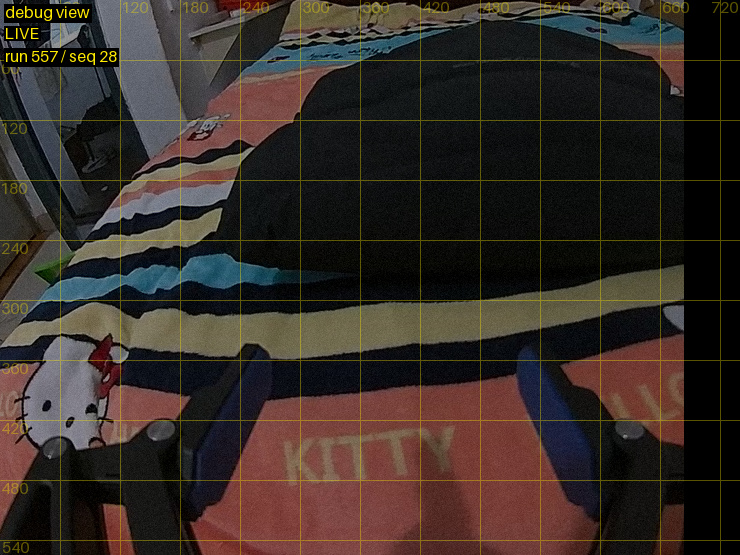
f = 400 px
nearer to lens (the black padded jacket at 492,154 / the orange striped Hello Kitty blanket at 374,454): orange striped Hello Kitty blanket
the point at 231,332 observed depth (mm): 313
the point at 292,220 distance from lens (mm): 284
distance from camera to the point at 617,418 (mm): 168
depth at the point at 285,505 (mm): 198
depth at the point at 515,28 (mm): 340
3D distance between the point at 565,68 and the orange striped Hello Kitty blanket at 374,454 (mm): 326
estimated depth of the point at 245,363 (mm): 102
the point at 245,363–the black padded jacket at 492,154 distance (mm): 222
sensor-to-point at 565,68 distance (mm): 267
